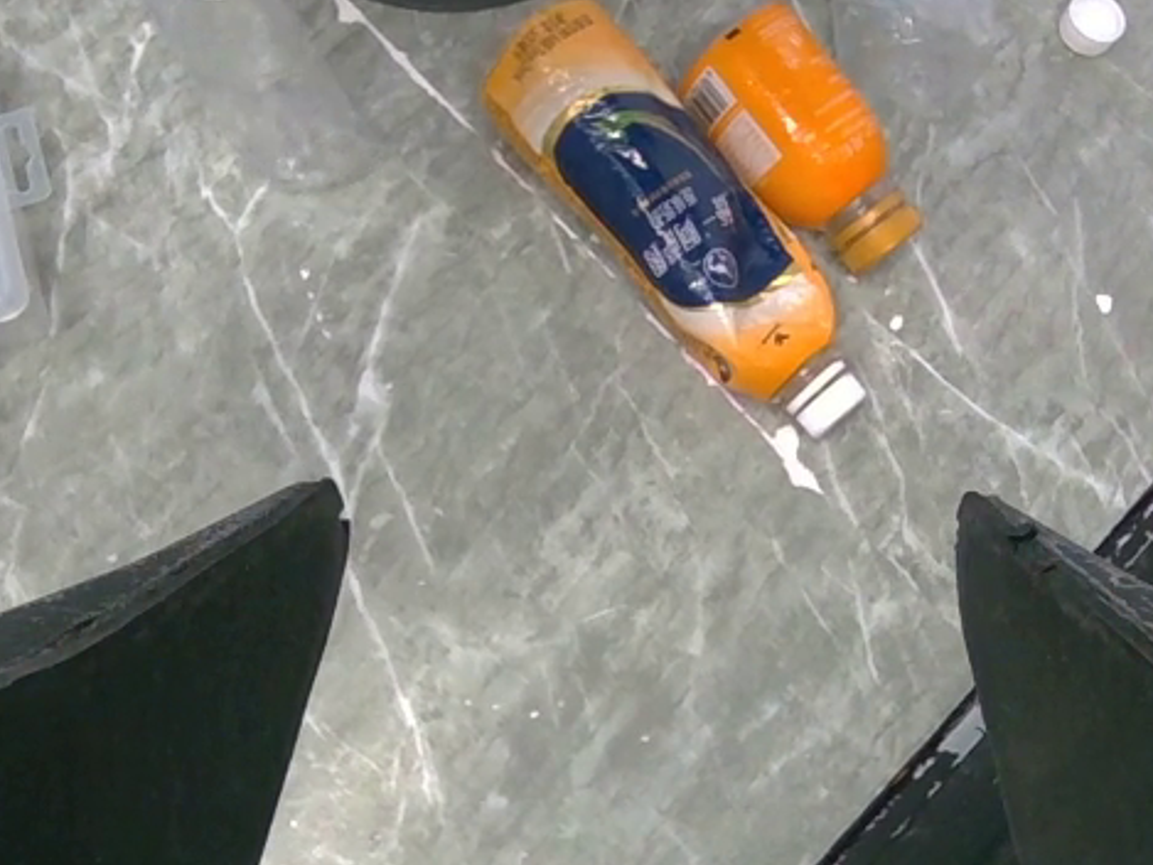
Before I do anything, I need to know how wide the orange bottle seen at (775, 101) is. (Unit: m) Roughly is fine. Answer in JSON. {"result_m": 0.06}
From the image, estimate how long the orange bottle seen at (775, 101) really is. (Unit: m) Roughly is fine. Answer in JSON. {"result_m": 0.12}
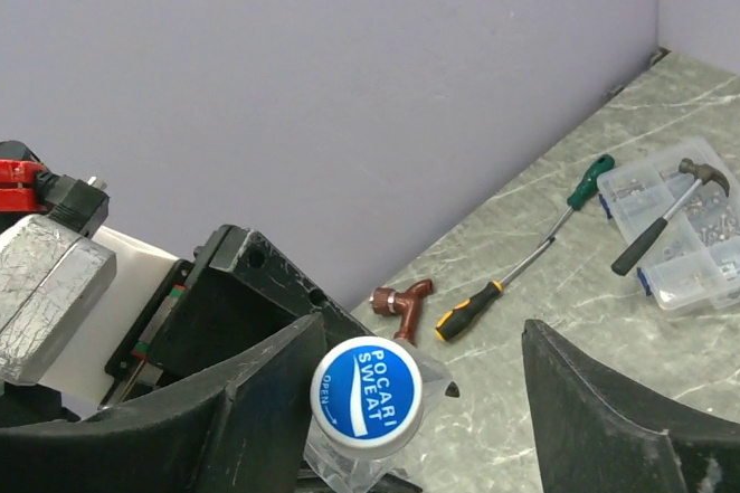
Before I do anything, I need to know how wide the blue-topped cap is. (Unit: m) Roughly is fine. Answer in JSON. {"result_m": 0.03}
